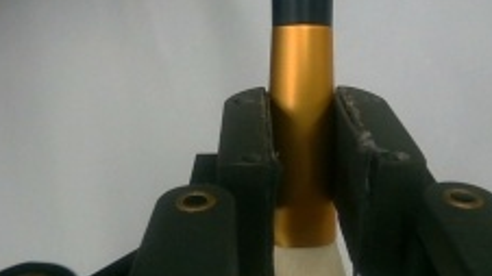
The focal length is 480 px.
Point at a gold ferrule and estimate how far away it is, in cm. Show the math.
Pixel: (301, 42)
Edges: (300, 24), (303, 246)
Size in the image = √((303 − 300)² + (246 − 24)²) = 222 px
Actual size ≈ 4.3 cm
Distance from the camera = focal length × actual size ÷ size in the image = 480 × 4.3 ÷ 222 = 9.3 cm
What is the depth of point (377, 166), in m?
0.07
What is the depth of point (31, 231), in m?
0.24
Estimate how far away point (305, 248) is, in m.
0.09
